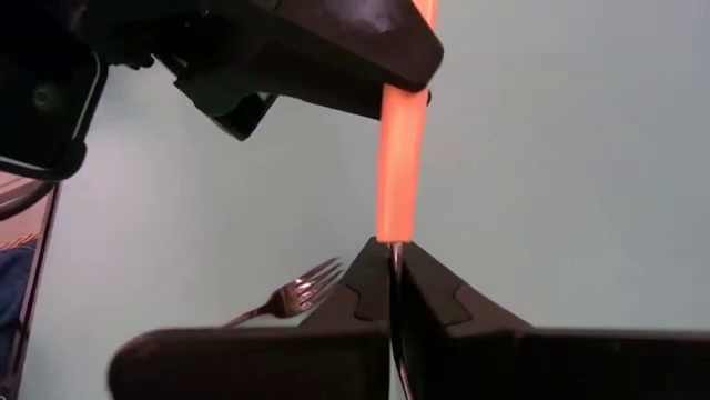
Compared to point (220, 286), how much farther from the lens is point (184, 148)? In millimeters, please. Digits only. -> 89
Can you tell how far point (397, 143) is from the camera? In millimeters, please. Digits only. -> 81
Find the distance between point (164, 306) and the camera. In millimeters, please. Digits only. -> 299
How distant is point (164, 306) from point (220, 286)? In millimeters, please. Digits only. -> 52
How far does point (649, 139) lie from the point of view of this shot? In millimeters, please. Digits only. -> 255
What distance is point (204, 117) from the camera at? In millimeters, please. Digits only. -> 399
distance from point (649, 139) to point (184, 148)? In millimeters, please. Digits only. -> 412
